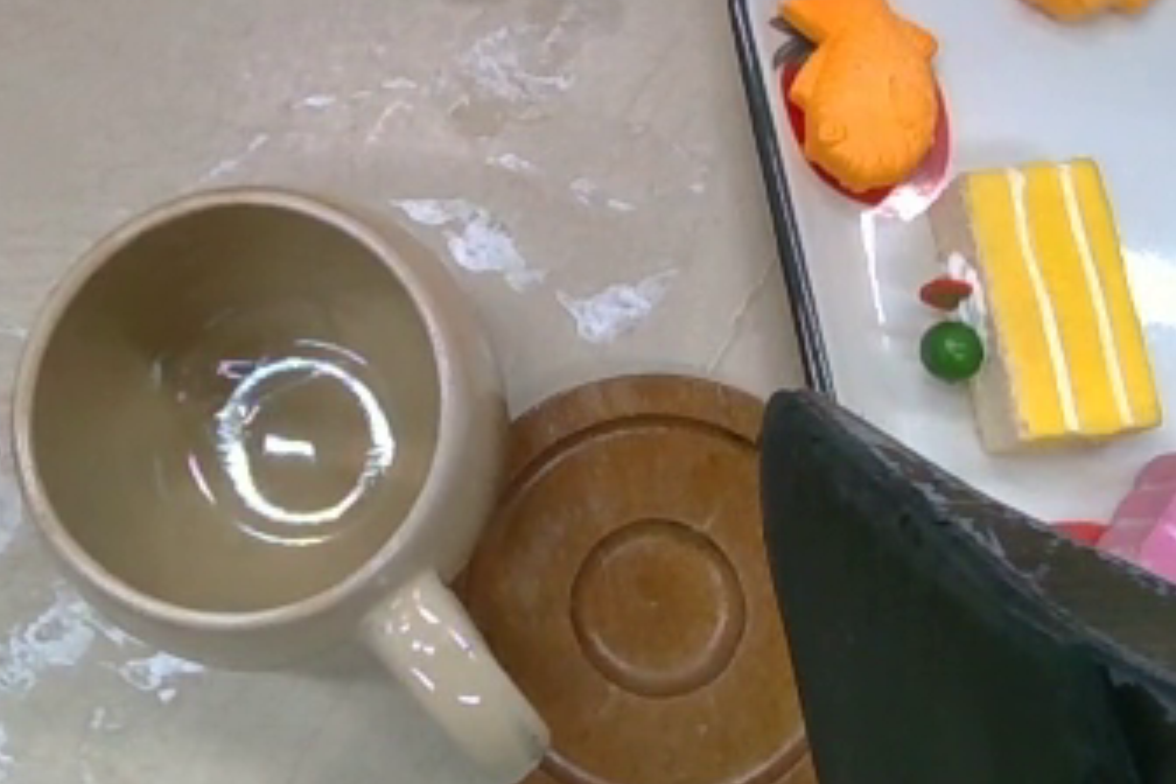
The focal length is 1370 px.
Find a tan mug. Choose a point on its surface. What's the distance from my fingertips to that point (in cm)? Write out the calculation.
Where the fingertips would meet: at (369, 423), depth: about 14.8 cm
Tan mug: at (260, 400), depth: about 33.5 cm
Forward = object depth - fingertip depth = 33.5 - 14.8 = 18.7 cm
Right of the fingertips: about -3.7 cm
Down from the fingertips: about 2.6 cm
Distance = sqrt(forward^2 + right^2 + down^2) = sqrt(18.7^2 + (-3.7)^2 + 2.6^2) = 19.2 cm
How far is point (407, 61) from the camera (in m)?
0.370
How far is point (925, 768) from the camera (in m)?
0.099
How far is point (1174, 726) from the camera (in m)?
0.066
